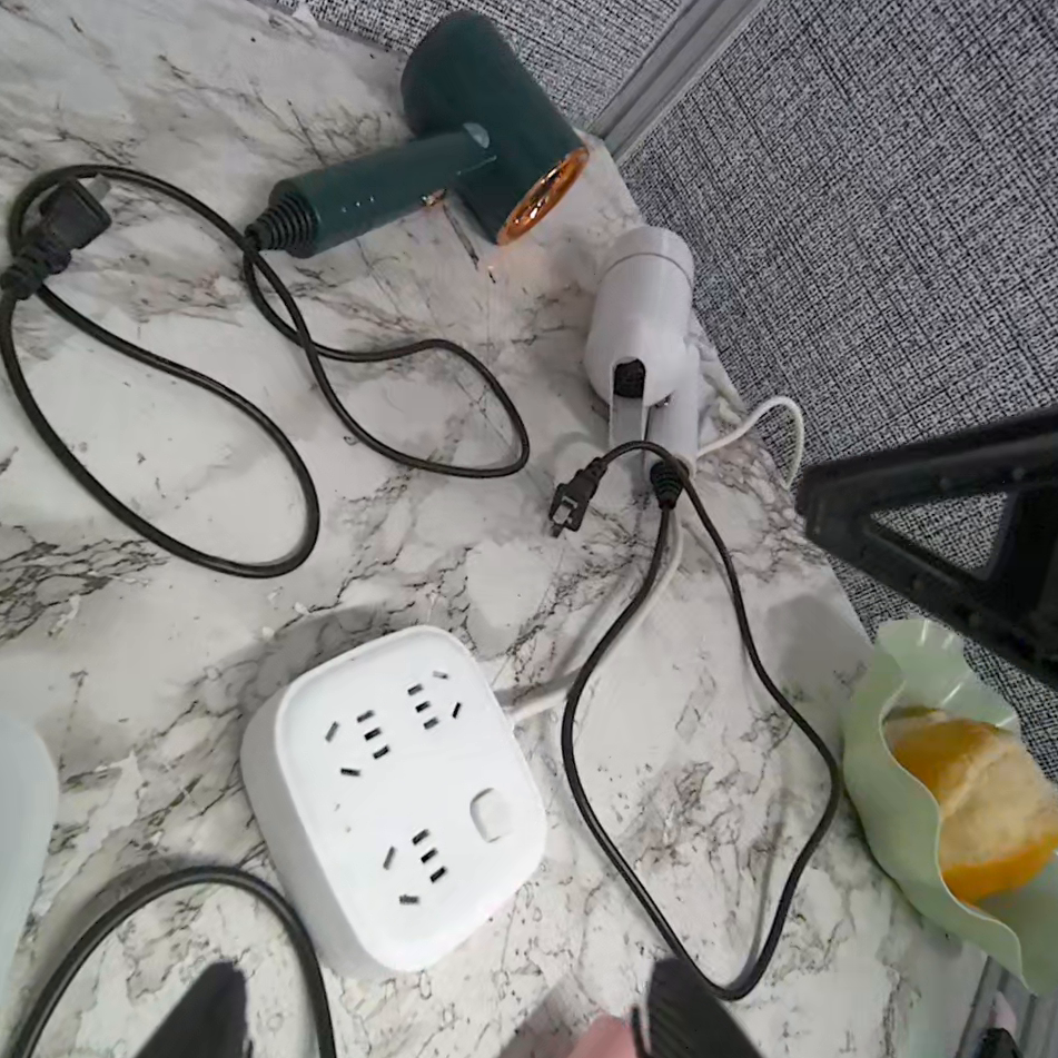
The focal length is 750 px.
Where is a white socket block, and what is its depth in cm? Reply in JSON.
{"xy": [385, 773], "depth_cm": 24.5}
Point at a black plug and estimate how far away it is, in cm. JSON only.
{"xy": [73, 221], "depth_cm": 26.7}
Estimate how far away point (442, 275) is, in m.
0.44
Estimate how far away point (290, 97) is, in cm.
41.5
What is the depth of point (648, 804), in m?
0.36
